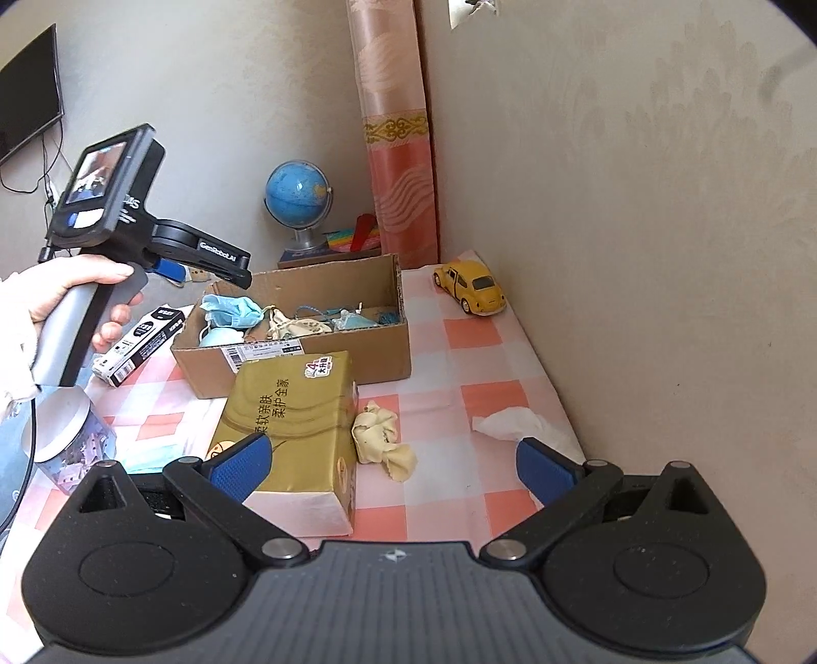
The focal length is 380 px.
[INFO] the yellow toy car located at 469,282 breadth: 52 millimetres
[INFO] nearer the camera, the yellow cloth located at 376,425 or the yellow toy car located at 469,282: the yellow cloth
[INFO] the cardboard box located at 381,358 distance from the yellow cloth located at 376,425: 73 millimetres
